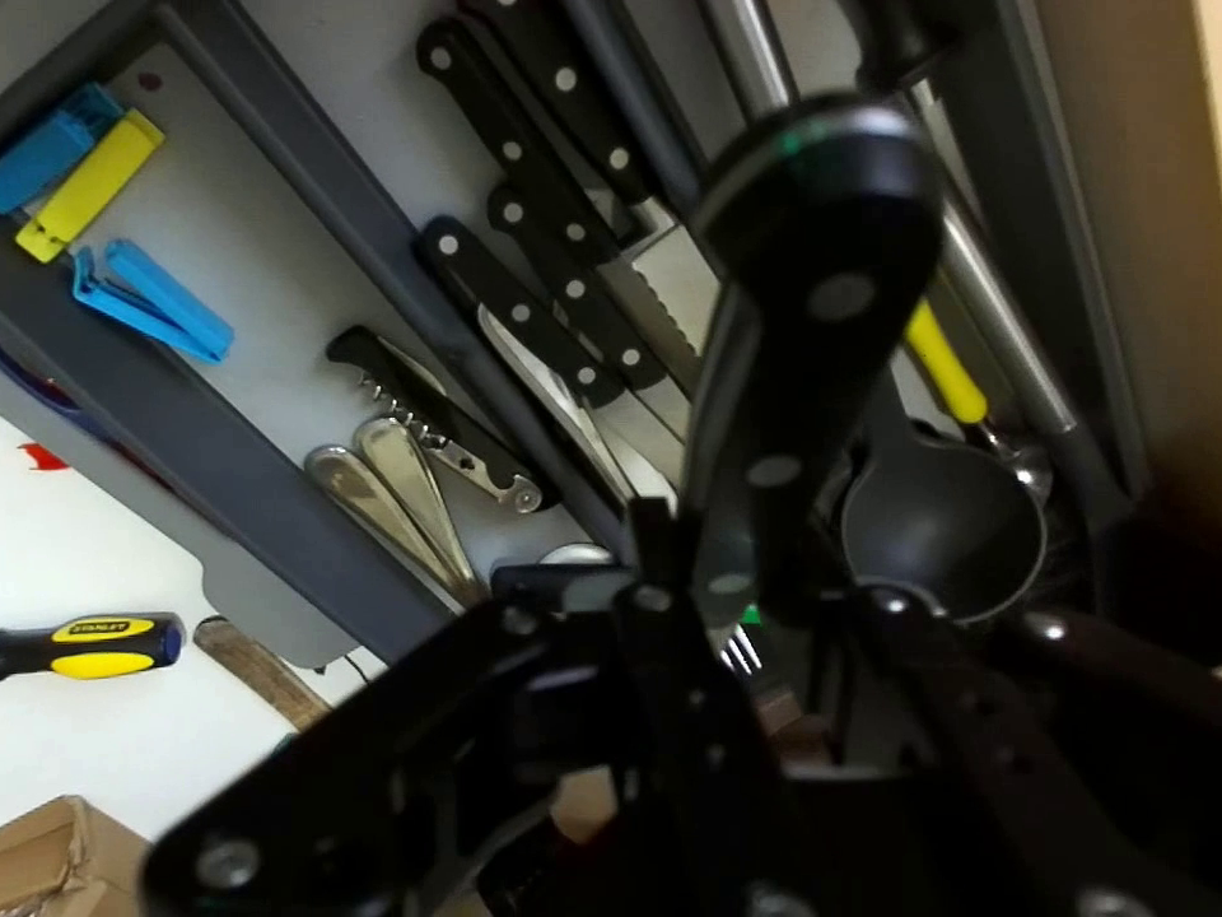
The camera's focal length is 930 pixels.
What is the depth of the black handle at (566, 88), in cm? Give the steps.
True span ≈ 2.1 cm
Endpoints: (545, 106), (593, 66)
Span in pixels = sqrt((593 - 545)^2 + (106 - 66)^2) = 62 px
Distance from the camera = focal length * true span / span in pixels = 930 * 2.1 / 62 = 31.5 cm
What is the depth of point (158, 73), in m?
0.318
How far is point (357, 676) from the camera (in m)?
0.515
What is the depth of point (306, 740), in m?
0.098
